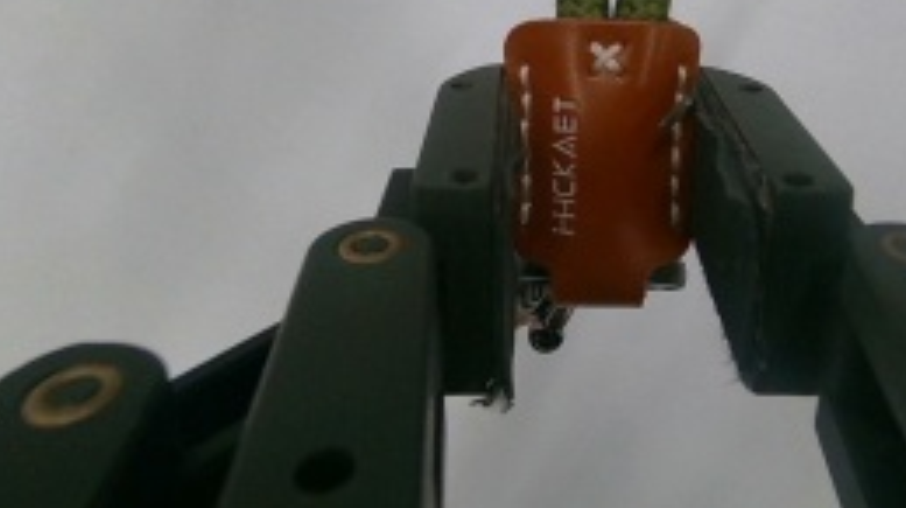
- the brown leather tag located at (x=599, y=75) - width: 22 mm.
